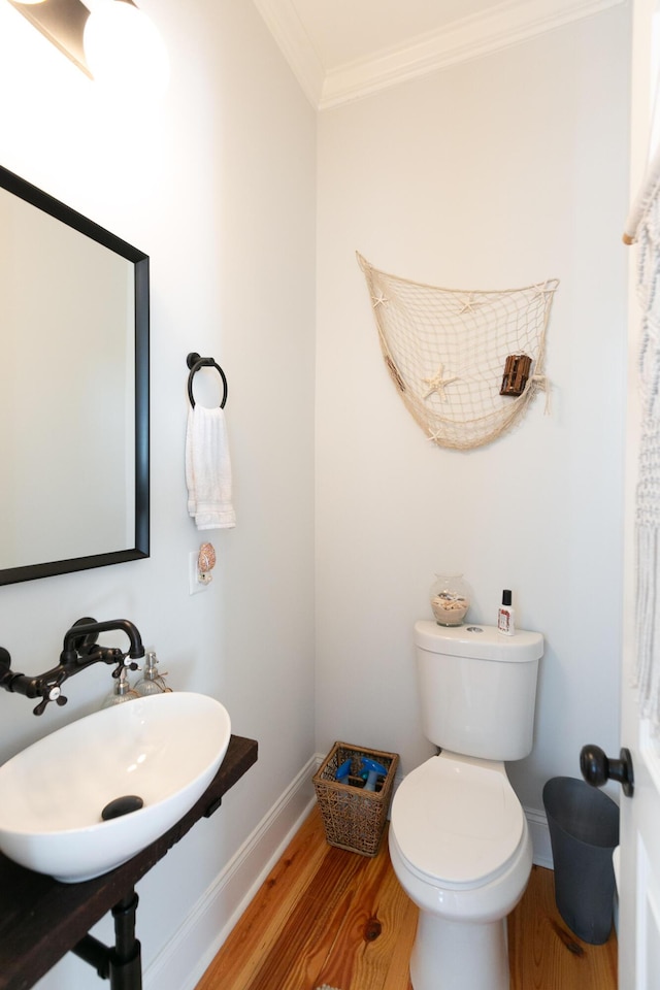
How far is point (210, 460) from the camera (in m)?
1.19
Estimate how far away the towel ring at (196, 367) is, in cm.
120.0
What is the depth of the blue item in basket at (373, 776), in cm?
178.1
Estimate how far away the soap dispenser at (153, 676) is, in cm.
101.6
